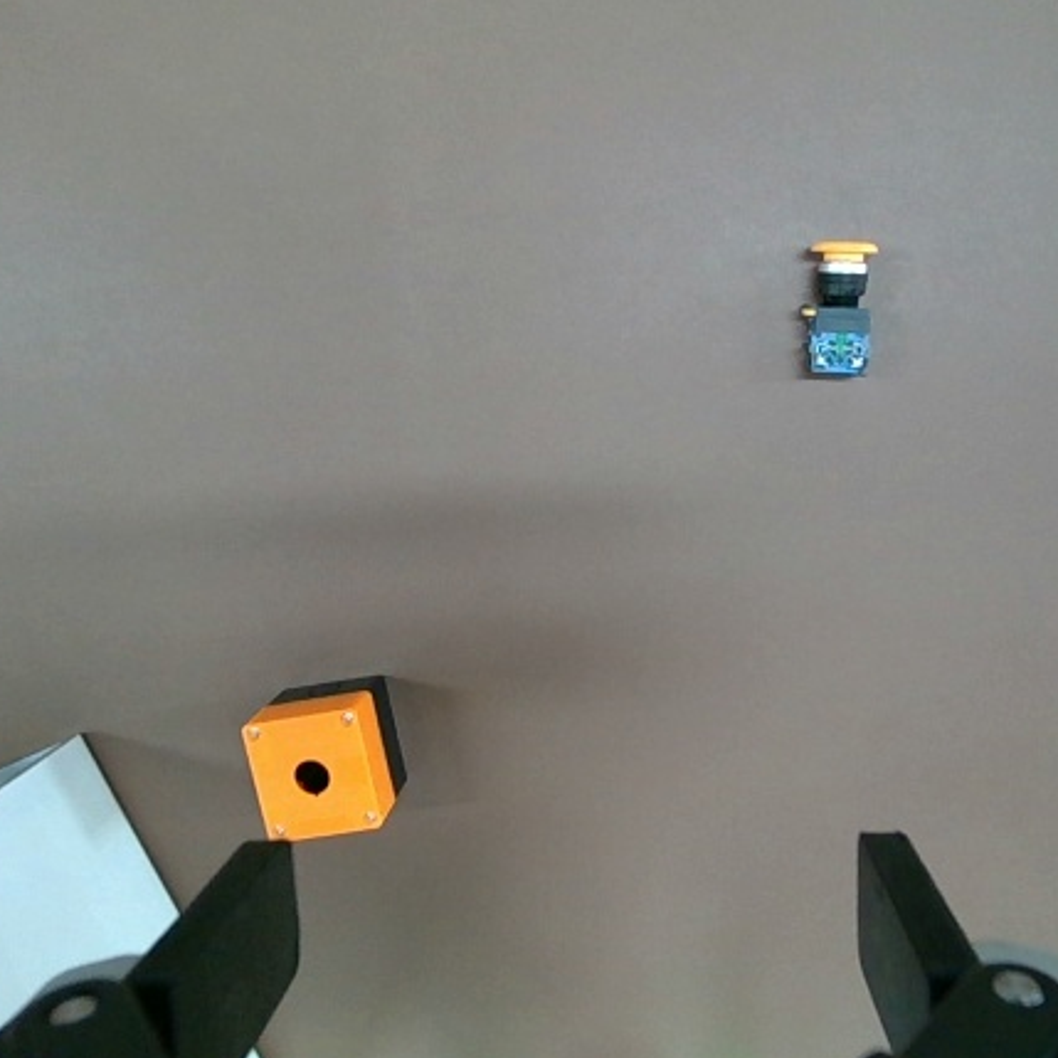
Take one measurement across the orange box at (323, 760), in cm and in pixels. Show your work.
True span: about 8.5 cm
Edges: (253, 772), (397, 748)
Span in the image = sqrt((397 - 253)^2 + (772 - 748)^2) = 146 px
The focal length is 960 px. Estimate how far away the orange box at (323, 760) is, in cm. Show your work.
Depth = focal length * true span / span in the image = 960 * 8.5 / 146 = 55.9 cm
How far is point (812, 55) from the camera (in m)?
0.558
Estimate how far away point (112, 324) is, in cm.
59.2
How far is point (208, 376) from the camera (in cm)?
59.6
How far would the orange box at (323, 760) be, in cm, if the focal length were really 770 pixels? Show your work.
Depth = focal length * true span / span in the image = 770 * 8.5 / 146 = 44.8 cm
